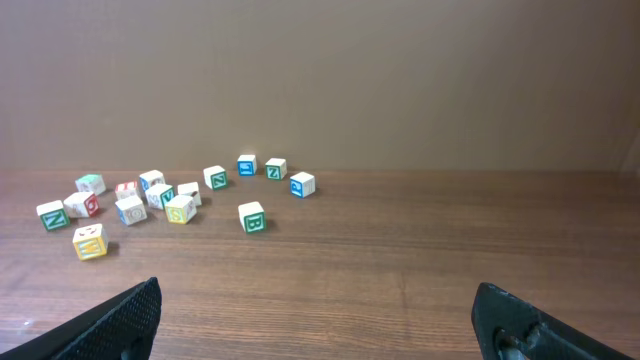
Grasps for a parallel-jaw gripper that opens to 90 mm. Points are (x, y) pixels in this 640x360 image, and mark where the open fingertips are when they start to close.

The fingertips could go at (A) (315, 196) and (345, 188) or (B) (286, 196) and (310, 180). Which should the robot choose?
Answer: B

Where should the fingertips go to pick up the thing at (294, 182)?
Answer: [[285, 190], [320, 188]]

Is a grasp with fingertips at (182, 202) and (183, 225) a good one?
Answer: No

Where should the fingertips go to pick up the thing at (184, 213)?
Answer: [[160, 219], [202, 209]]

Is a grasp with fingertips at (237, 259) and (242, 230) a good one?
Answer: No

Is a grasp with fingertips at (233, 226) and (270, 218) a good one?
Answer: Yes

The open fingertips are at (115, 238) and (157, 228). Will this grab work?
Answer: No

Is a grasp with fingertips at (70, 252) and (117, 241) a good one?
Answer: Yes

